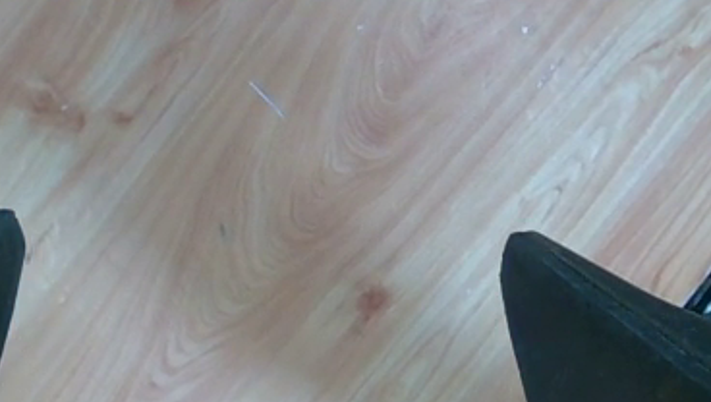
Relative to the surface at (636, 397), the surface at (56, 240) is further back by 27.1 cm.
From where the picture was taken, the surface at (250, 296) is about 38.4 cm away.
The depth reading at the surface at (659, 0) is 39.9 cm.
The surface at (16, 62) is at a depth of 36.1 cm.
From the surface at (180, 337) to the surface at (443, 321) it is 12.1 cm.
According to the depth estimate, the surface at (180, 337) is 38.2 cm from the camera.
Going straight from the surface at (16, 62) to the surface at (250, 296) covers 15.1 cm.
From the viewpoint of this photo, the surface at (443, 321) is 39.8 cm away.
